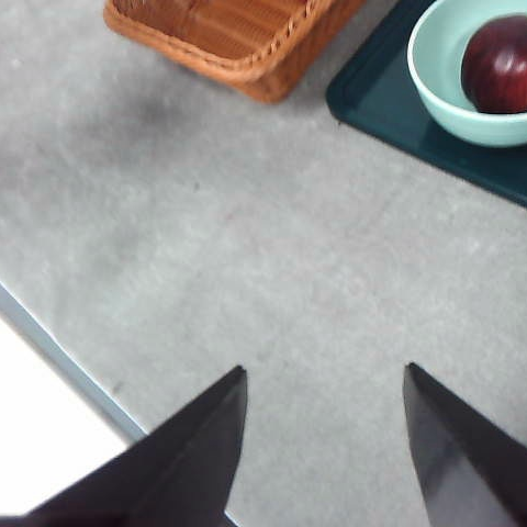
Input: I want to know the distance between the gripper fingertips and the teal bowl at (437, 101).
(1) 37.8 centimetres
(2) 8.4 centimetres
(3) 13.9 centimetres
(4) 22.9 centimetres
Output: 4
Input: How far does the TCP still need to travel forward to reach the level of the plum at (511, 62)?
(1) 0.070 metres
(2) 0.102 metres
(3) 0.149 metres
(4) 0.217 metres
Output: 4
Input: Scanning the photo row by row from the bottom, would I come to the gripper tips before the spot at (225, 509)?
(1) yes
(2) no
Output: 2
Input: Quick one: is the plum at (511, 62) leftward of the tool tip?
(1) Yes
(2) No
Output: 2
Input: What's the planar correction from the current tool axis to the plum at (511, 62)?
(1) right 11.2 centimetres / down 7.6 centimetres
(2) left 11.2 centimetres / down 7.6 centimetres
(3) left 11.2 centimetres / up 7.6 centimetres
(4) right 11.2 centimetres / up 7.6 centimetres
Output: 4
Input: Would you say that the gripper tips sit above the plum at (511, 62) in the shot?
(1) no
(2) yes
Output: 1
